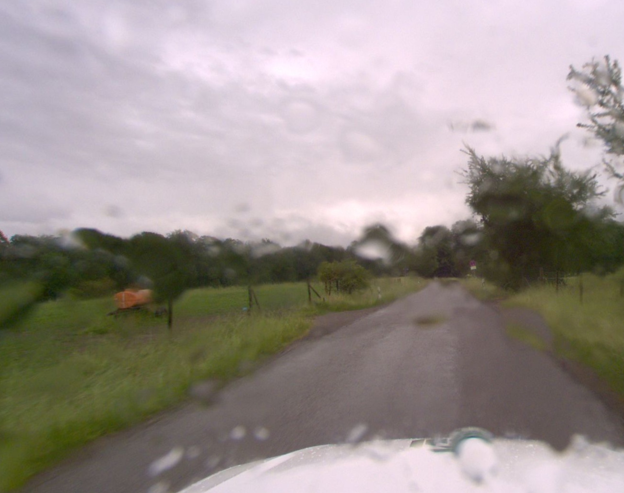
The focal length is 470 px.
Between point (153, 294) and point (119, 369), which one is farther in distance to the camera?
point (153, 294)

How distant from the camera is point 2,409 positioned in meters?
6.73

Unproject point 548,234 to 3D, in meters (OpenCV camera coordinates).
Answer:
(12.88, -0.72, 23.29)

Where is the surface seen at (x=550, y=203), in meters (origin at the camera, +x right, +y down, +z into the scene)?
(11.06, -2.05, 19.79)

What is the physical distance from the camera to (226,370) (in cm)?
830

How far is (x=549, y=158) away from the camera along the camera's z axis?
20.0 metres

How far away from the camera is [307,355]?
8986 mm

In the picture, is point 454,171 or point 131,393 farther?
point 454,171

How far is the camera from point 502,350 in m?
7.63

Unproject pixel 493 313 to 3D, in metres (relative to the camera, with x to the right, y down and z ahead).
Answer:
(5.72, 2.12, 13.84)

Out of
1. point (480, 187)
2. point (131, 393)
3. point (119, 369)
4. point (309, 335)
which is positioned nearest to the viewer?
point (131, 393)

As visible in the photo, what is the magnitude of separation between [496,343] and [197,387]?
17.0 ft

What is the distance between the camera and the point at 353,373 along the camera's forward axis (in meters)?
6.86

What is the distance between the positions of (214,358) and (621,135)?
24.6ft

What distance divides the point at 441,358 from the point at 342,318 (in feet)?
36.3

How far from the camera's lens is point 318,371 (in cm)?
723

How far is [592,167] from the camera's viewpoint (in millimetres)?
21378

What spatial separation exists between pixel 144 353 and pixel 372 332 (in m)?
4.76

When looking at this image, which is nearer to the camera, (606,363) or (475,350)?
(606,363)

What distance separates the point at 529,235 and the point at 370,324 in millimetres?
15807

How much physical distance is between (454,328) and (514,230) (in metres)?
14.9

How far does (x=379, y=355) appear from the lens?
7.86 metres

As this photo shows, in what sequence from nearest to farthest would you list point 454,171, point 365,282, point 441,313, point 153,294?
point 441,313 < point 153,294 < point 454,171 < point 365,282
